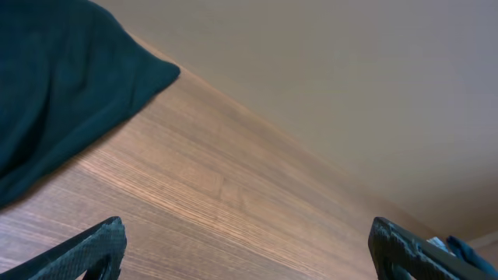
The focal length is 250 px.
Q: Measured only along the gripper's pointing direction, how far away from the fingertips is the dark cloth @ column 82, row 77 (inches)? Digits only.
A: 10.2
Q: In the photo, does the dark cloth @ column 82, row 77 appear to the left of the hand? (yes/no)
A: Yes
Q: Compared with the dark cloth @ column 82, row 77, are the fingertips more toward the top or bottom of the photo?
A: Bottom
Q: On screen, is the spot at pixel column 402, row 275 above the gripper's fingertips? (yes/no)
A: No
